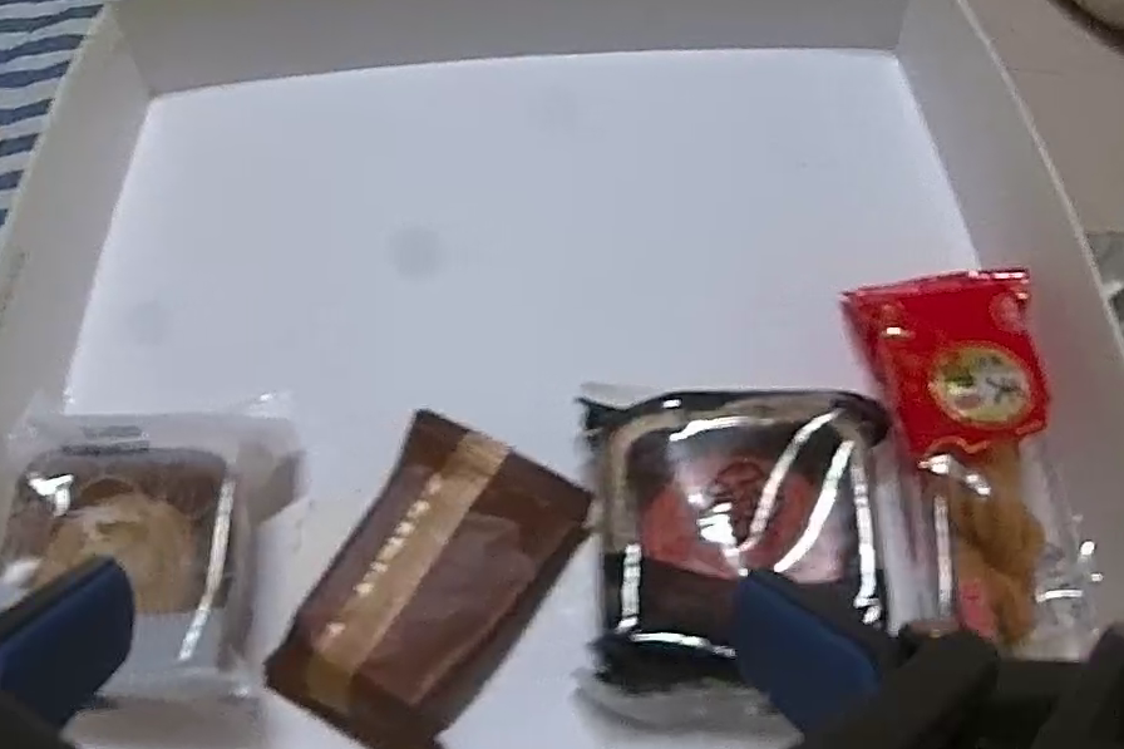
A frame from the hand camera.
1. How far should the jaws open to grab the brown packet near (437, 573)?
5.1 centimetres
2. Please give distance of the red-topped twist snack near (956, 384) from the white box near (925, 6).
16.4 centimetres
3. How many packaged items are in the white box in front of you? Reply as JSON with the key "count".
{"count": 4}
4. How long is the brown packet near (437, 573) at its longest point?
8.8 centimetres
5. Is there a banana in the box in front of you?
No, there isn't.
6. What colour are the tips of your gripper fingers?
Dark blue
